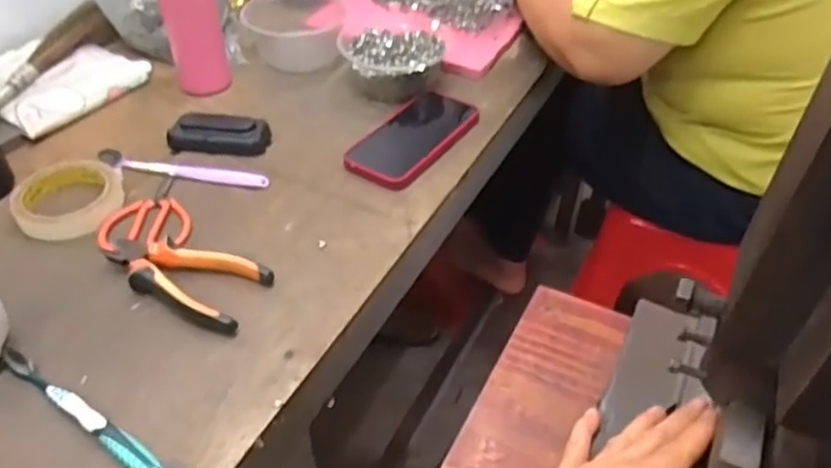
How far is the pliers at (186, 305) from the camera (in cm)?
58.5
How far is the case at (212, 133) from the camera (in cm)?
73.8
